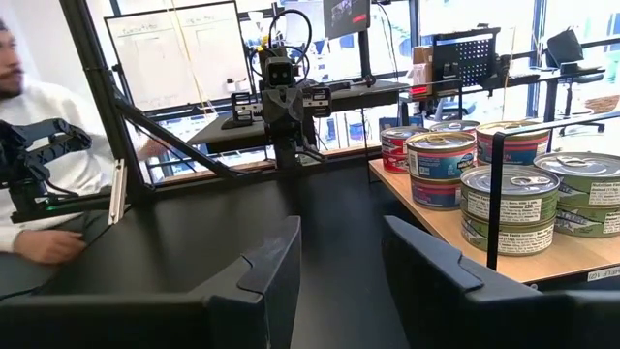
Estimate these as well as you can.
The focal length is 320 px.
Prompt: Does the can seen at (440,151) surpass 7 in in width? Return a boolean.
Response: false

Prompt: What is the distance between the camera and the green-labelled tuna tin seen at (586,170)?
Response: 11.9 in

